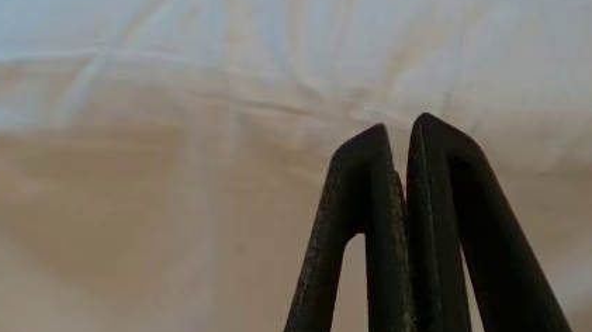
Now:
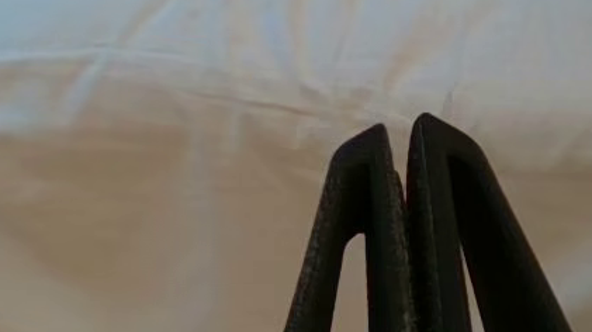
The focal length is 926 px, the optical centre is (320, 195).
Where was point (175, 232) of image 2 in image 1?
[173, 233]
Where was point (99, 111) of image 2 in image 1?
[97, 111]
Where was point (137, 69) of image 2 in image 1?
[135, 69]
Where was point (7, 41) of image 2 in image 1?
[5, 41]
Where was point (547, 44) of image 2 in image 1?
[546, 43]
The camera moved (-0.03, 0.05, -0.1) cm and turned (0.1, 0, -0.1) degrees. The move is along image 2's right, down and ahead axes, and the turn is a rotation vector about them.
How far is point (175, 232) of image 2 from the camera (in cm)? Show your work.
Match in image 1: (173, 233)
Lens distortion: small
Without the rotation = (173, 233) rotated by (-0.1, 0, 0.1) degrees = (173, 234)
Shift in x = 173 - 175 = -2 px, too small to triangulate
Estimated depth ≈ 46.4 cm
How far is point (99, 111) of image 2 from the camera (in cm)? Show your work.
Match in image 1: (97, 111)
Lens distortion: small
Without the rotation = (97, 111) rotated by (-0.1, 0, 0.1) degrees = (97, 112)
Shift in x = 97 - 99 = -2 px, too small to triangulate
Estimated depth ≈ 43.8 cm
